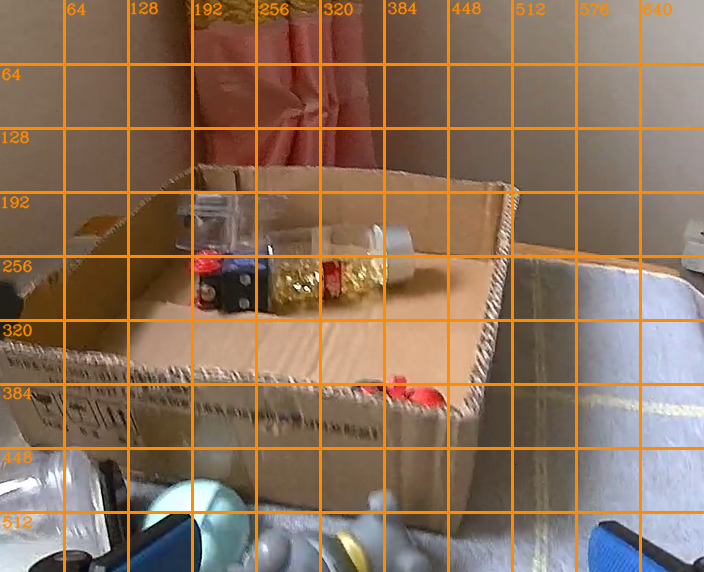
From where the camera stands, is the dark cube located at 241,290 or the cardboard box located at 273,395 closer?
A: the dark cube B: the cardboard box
B
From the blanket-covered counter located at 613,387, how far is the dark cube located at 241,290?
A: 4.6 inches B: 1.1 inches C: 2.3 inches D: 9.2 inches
D
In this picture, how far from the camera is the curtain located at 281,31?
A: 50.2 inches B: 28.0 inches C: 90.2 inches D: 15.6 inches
B
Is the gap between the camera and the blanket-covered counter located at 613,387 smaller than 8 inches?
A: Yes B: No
B
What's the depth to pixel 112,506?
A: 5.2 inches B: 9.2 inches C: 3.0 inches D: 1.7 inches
B
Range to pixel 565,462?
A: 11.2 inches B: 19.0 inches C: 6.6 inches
A
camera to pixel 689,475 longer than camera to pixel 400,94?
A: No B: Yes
A
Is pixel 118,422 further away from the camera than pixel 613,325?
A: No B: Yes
A
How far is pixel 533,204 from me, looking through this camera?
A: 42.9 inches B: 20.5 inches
A
